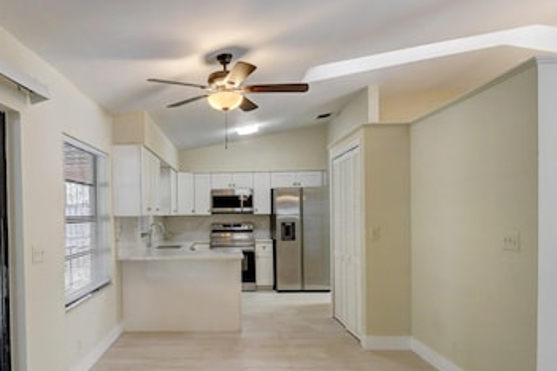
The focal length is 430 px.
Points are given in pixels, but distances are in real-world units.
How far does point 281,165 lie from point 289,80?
3450mm

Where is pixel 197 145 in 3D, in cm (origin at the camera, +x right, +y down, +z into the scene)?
(-147, -70, 750)

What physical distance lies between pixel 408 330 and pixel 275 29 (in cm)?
318

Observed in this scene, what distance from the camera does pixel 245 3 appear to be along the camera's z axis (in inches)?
104

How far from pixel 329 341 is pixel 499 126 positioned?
8.76ft

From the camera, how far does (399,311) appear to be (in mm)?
4498

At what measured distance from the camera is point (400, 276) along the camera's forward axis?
453cm

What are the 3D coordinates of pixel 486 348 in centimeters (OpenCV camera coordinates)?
(143, 116, 321)

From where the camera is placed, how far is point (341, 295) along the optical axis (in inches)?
209

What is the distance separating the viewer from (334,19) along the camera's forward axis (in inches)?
126

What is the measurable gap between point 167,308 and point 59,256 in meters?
2.00

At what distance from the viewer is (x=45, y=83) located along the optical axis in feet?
9.28

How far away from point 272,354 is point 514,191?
8.10ft

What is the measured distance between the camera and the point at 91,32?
2578 mm

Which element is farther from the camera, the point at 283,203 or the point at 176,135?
the point at 283,203

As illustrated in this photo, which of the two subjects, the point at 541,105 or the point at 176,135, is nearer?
the point at 541,105

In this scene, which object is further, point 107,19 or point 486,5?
point 486,5

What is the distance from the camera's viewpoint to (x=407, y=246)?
179 inches

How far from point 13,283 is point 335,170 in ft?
13.0

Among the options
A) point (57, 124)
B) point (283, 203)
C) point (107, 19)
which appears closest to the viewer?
point (107, 19)

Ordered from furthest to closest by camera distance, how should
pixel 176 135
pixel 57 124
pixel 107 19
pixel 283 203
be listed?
pixel 283 203 → pixel 176 135 → pixel 57 124 → pixel 107 19

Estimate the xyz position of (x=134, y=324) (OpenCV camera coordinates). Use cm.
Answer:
(-169, 162, 466)

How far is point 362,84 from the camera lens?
510 cm
